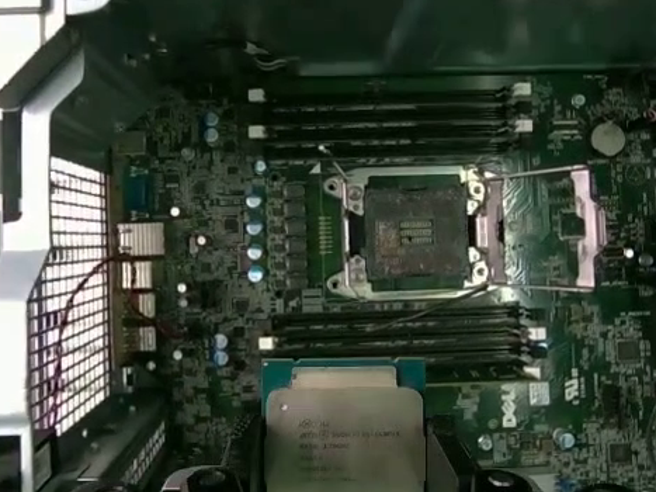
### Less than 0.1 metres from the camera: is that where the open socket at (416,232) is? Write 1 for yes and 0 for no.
0

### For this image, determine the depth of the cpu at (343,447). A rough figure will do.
From where the picture was taken, the cpu at (343,447) is about 0.15 metres away.

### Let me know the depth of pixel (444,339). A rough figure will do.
Measured from the camera, pixel (444,339) is 0.32 metres away.

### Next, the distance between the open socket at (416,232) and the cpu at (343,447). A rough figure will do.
Measured in 3D, the distance from the open socket at (416,232) to the cpu at (343,447) is 0.19 metres.

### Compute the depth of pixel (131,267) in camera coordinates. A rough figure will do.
The estimated depth of pixel (131,267) from the camera is 0.29 metres.

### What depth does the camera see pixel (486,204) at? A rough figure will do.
The distance from the camera to pixel (486,204) is 0.32 metres.

